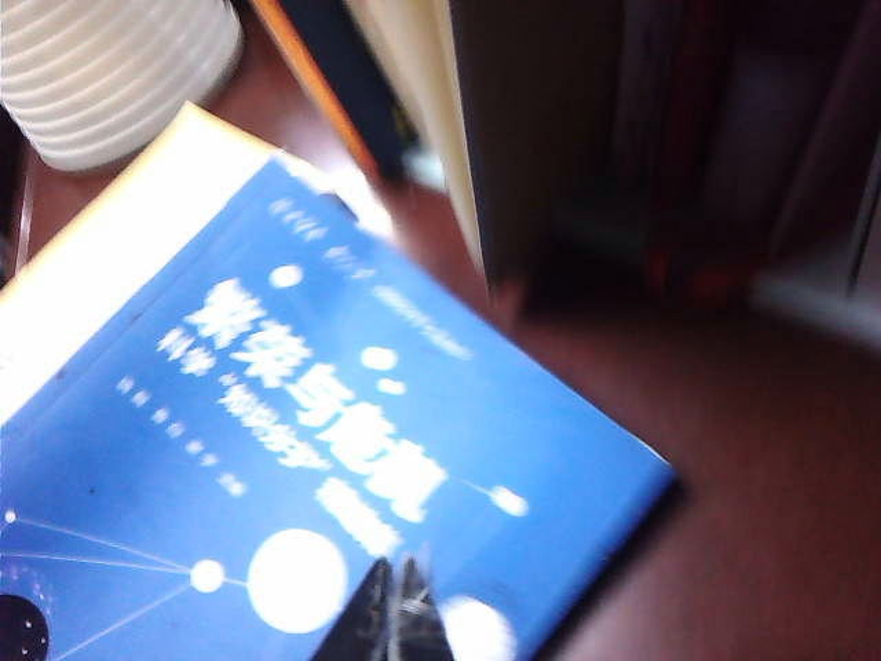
can u tell if the blue book seen at (318, 453) is left or right of gripper
a) left
b) right
Answer:
a
If the gripper moves 500 mm in the direction it points, is it still short of the pale yellow paperback seen at (124, 233), or not?
a) No
b) Yes
Answer:
a
The pale yellow paperback seen at (124, 233) is on the left or the right of the end effector?
a) left
b) right
Answer:
a
